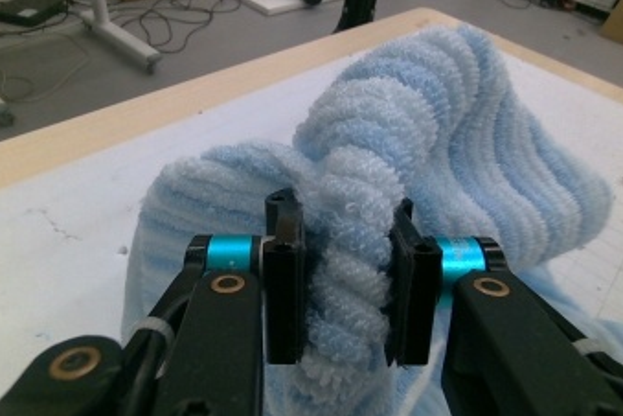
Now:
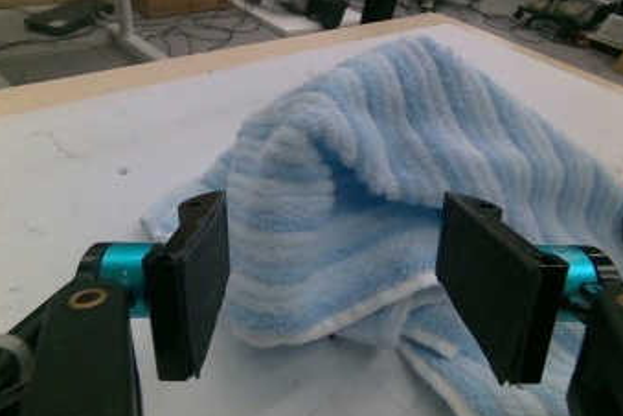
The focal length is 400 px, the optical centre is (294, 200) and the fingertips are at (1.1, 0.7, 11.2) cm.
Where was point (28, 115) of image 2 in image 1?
[18, 186]
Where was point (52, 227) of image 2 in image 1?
[58, 329]
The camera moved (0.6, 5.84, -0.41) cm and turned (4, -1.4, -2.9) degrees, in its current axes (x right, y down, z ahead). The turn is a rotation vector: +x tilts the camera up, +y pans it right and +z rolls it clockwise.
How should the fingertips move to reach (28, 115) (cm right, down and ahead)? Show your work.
In image 1: (18, 186)
Lens distortion: small
Corrected for the turn = (18, 186) rotated by (-4, 1.4, 2.9) degrees = (33, 200)
Parallax in y = 200 − 115 = 85 px
Pixels from centre = 200 − 200 = 0 px
Depth = (focal length × move down − pixels from centre × move ahead) / parallax = (400 × 5.84 − 0 × (-0.41)) / 85 = (2336 − 0) / 85 = 2336 / 85 = 27.5 cm
Right of the camera ≈ -18.5 cm
Down from the camera ≈ -6.0 cm
From the fingertips = (right, down, depth) − fingertips = (-18.5, -6.0, 27.5) − (1.1, 0.7, 11.2) = (-19.6, -6.7, 16.3) cm
Would closing now pinch that exact spot? no
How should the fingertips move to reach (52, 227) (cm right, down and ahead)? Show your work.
In image 1: (58, 329)
Lens distortion: small
Corrected for the turn = (58, 329) rotated by (-4, 1.4, 2.9) degrees = (59, 346)
Parallax in y = 346 − 227 = 119 px
Pixels from centre = 346 − 200 = 146 px
Depth = (focal length × move down − pixels from centre × move ahead) / parallax = (400 × 5.84 − 146 × (-0.41)) / 119 = (2336 − (-59.86)) / 119 = 2395.86 / 119 = 20.1 cm
Right of the camera ≈ -12.3 cm
Down from the camera ≈ 1.3 cm
From the fingertips = (right, down, depth) − fingertips = (-12.3, 1.3, 20.1) − (1.1, 0.7, 11.2) = (-13.4, 0.6, 8.9) cm
Would closing now pinch that exact spot? no
